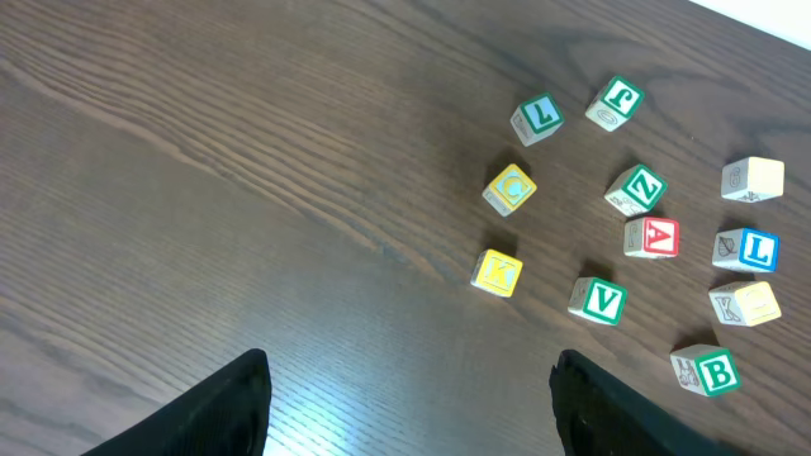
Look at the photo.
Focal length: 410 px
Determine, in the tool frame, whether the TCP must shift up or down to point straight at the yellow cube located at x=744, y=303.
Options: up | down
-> down
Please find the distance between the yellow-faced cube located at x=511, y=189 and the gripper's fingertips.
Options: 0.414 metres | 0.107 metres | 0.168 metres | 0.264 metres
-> 0.264 metres
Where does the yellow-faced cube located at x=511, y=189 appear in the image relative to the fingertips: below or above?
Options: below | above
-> above
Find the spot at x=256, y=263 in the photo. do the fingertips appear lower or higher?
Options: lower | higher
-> lower
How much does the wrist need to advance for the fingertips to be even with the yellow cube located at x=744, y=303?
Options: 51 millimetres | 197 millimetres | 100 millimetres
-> 197 millimetres
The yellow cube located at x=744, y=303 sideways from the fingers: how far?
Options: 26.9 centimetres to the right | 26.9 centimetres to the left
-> 26.9 centimetres to the right
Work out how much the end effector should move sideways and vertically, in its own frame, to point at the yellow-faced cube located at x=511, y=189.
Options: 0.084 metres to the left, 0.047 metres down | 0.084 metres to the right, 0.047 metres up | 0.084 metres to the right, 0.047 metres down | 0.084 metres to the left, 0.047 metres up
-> 0.084 metres to the right, 0.047 metres down
